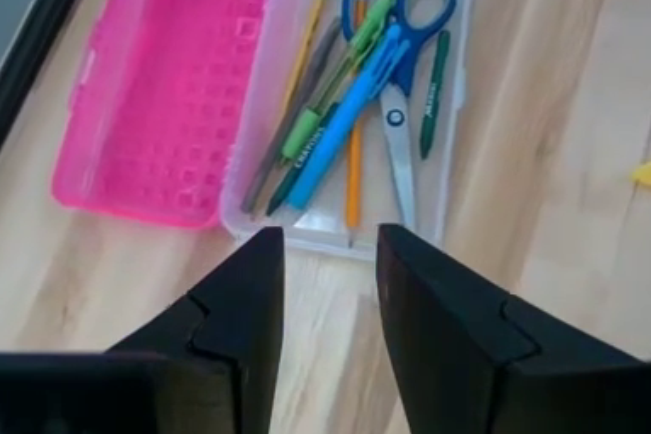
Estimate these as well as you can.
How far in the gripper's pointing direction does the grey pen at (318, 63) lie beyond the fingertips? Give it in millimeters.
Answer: Around 281 millimeters
